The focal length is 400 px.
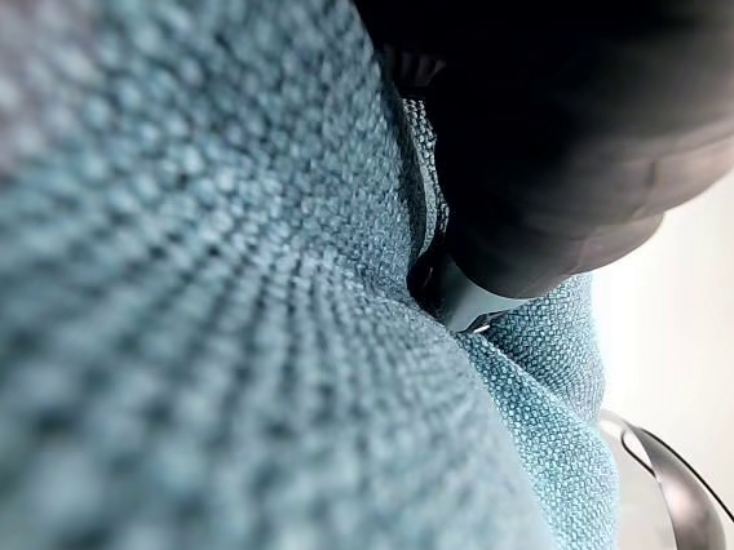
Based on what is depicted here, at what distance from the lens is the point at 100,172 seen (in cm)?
4.7

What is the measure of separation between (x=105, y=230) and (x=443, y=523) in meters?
0.056

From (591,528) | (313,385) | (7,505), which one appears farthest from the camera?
(591,528)

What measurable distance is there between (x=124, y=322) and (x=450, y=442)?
47mm

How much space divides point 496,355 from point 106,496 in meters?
0.081

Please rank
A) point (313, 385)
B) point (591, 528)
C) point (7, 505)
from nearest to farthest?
point (7, 505) → point (313, 385) → point (591, 528)

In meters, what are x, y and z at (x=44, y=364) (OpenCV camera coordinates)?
(-0.032, 0.009, 0.040)

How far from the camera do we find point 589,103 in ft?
0.164

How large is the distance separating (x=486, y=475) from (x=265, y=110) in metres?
0.064

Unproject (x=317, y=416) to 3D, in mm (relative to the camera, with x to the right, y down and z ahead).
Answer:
(-6, 17, 49)

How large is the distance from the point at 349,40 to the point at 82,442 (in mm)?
62

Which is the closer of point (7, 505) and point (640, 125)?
point (7, 505)

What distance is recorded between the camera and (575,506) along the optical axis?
0.093 meters

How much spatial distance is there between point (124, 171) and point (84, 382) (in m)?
0.024

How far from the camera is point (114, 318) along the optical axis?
0.044m

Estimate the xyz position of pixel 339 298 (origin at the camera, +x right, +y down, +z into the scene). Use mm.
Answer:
(-4, 4, 63)

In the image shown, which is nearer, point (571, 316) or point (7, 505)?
point (7, 505)

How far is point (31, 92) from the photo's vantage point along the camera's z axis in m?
0.043

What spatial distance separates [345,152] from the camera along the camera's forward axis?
66 mm

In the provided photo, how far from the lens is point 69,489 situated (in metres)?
0.033

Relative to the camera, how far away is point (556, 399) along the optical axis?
0.102 metres

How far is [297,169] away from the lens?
6.2 cm

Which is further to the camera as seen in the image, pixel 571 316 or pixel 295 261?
pixel 571 316
